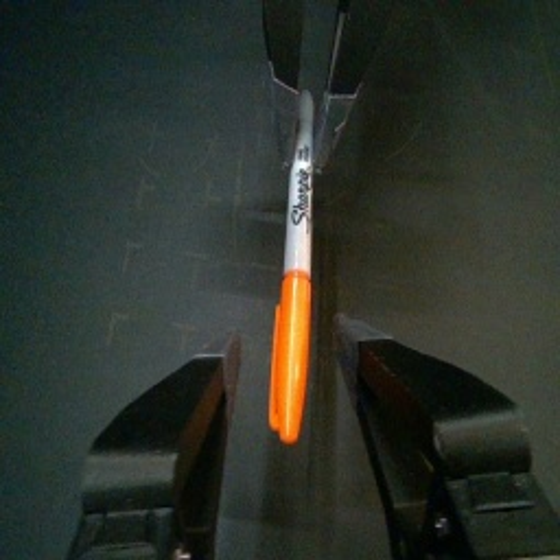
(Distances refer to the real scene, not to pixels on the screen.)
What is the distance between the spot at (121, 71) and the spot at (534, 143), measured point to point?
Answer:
36.8 cm
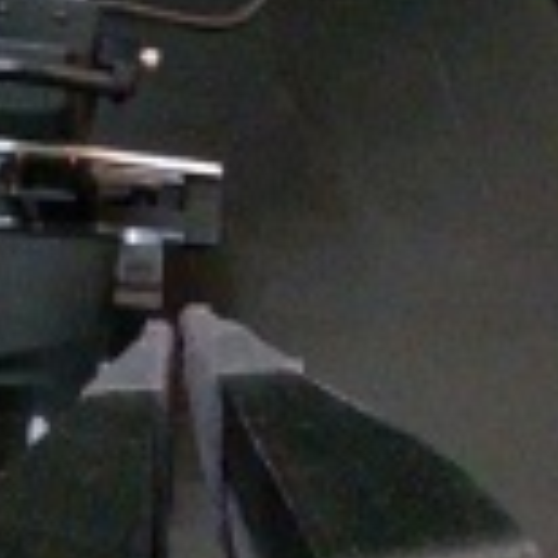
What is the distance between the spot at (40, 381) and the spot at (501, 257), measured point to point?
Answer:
26.6 cm
